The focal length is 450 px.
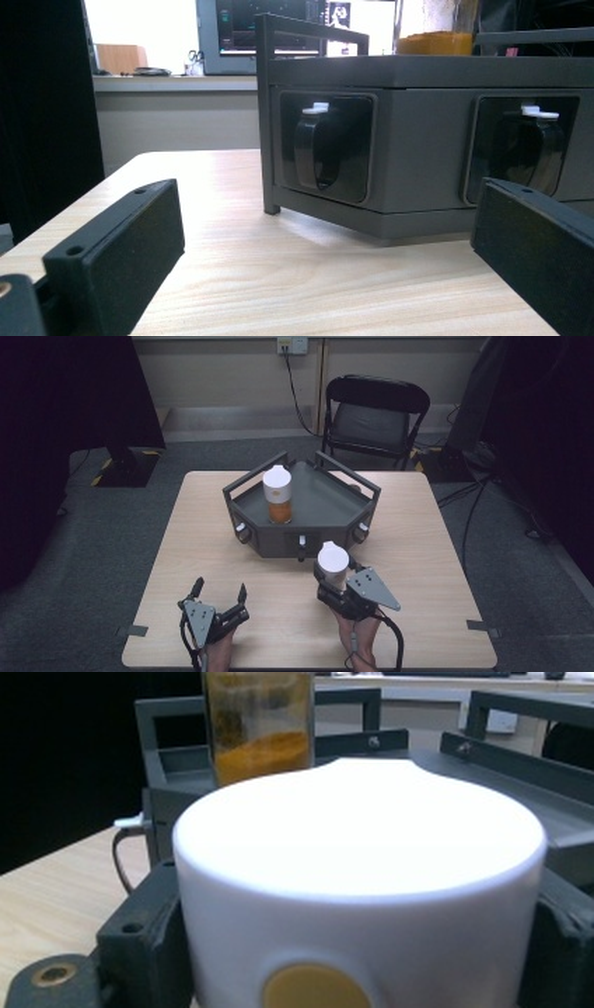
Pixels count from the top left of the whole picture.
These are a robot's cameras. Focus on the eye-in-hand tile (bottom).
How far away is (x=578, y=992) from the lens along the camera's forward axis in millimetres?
69

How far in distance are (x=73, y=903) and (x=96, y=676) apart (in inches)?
47.91

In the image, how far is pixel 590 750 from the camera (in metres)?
0.870

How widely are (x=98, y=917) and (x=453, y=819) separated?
1.314 ft

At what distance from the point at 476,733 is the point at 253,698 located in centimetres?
22.9

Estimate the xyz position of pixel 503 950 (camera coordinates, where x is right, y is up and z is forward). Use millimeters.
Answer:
(30, -16, 65)

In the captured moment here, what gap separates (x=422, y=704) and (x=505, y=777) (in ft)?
4.186

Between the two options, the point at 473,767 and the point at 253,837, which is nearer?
the point at 253,837

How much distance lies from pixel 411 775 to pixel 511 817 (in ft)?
0.078

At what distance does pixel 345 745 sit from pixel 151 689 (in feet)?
4.308

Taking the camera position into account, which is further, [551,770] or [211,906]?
[551,770]

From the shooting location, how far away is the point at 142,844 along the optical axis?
559 mm

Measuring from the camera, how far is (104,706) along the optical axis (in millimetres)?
1471

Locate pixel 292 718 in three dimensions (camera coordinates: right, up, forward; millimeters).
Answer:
(-2, 67, 256)

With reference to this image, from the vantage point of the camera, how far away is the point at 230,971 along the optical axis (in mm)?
67

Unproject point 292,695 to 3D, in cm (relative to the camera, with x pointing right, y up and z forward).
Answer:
(-0.2, 7.8, 25.0)

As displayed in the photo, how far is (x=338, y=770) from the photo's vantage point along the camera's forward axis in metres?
0.096

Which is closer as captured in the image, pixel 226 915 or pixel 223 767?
pixel 226 915

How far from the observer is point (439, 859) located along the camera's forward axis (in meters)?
0.063

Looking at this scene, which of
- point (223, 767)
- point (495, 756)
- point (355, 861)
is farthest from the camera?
point (495, 756)

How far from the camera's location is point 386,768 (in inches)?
3.83

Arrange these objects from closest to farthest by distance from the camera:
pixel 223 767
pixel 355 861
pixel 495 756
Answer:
1. pixel 355 861
2. pixel 223 767
3. pixel 495 756

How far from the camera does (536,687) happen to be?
4.476 ft
